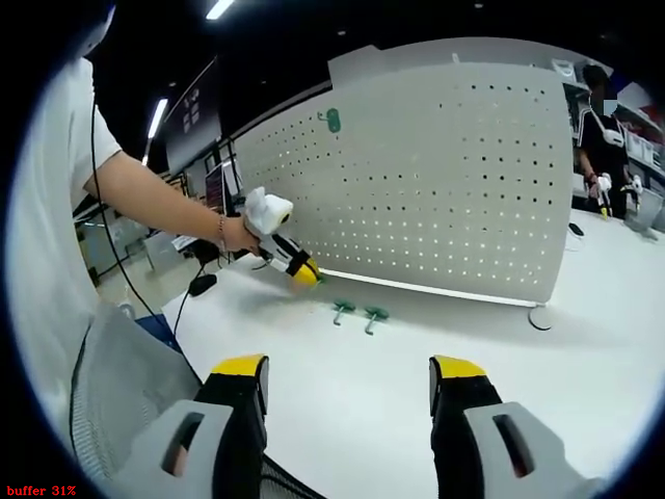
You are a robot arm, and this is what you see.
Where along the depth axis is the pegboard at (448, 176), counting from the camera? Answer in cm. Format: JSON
{"value_cm": 27.4}
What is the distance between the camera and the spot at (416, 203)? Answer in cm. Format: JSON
{"value_cm": 32.2}
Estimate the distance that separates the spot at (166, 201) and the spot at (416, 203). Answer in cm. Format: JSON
{"value_cm": 41.0}
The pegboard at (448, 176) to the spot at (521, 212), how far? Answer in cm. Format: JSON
{"value_cm": 12.1}
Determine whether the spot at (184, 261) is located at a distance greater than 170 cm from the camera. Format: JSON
{"value": true}
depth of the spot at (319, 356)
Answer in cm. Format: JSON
{"value_cm": 29.1}
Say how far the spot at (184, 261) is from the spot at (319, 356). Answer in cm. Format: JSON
{"value_cm": 424.4}
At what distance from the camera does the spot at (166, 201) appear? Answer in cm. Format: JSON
{"value_cm": 26.7}
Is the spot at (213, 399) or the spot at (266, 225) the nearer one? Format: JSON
{"value": "spot at (213, 399)"}
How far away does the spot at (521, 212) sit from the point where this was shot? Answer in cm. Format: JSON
{"value_cm": 23.2}
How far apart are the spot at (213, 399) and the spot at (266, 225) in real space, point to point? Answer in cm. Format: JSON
{"value_cm": 32.2}
